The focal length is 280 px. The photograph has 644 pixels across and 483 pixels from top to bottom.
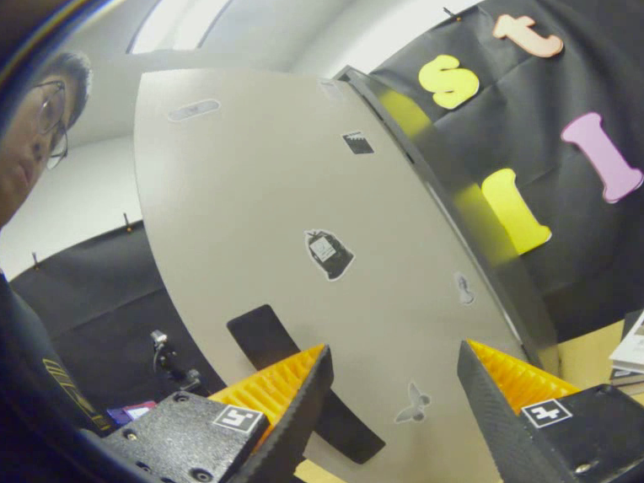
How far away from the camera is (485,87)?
0.660 m

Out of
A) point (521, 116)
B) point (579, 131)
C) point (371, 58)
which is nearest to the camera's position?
point (579, 131)

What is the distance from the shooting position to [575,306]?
528 millimetres

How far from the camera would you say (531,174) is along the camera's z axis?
0.607 m

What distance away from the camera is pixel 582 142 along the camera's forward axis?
45.3 cm

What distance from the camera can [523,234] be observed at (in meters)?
0.643

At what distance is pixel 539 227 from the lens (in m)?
0.606

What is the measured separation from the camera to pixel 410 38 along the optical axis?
78.4 centimetres

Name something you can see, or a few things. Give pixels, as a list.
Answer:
- person (24, 159)
- black handle (258, 334)

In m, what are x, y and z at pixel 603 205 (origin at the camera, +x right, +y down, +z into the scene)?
(0.765, -0.121, 0.440)

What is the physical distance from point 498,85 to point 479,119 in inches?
6.63

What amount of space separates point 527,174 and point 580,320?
564mm

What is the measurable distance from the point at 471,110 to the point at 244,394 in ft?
3.279

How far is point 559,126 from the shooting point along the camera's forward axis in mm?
502

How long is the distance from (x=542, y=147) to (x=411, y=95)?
20.89 inches

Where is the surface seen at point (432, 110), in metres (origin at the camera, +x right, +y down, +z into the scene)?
(0.370, -0.545, 0.821)

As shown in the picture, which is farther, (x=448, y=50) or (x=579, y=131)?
(x=448, y=50)

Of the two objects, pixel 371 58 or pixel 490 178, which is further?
pixel 371 58
